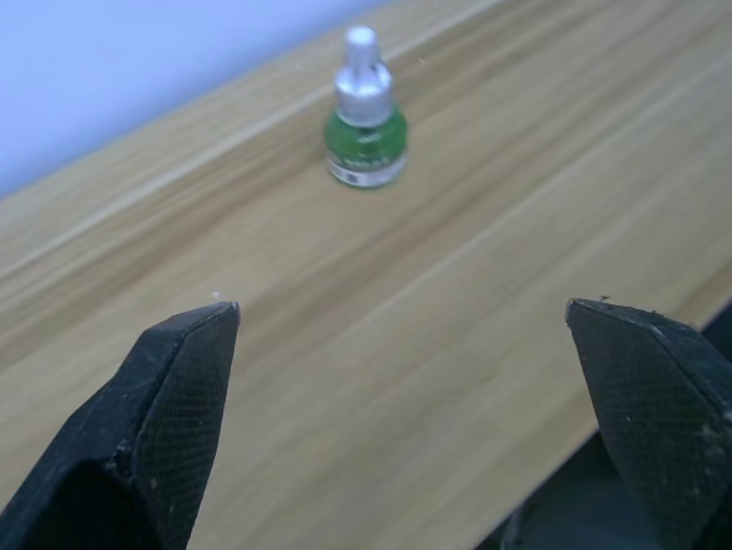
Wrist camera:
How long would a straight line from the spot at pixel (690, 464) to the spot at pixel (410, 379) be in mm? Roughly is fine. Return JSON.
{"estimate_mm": 166}
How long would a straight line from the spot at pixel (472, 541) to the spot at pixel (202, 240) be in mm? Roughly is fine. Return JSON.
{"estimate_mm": 201}
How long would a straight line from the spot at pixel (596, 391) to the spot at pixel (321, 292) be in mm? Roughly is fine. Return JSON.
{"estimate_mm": 173}
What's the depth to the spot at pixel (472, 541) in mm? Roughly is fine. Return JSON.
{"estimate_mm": 197}
